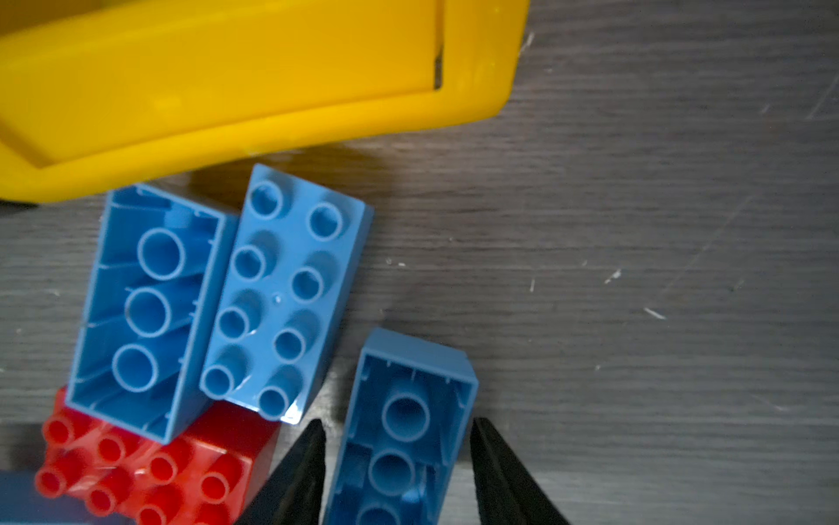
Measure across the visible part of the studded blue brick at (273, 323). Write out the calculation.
Real span ≈ 6.4 cm
Edges: (248, 409), (316, 184)
Apparent span = √((316 - 248)² + (409 - 184)²) = 235 px
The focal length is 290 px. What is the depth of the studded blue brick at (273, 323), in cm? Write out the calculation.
Depth = focal length × real span / apparent span = 290 × 6.4 / 235 = 7.9 cm
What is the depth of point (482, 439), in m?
0.084
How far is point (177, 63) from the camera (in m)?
0.055
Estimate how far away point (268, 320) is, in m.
0.083
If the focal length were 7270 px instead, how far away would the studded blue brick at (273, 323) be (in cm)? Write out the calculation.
Depth = focal length × real span / apparent span = 7270 × 6.4 / 235 = 198.0 cm
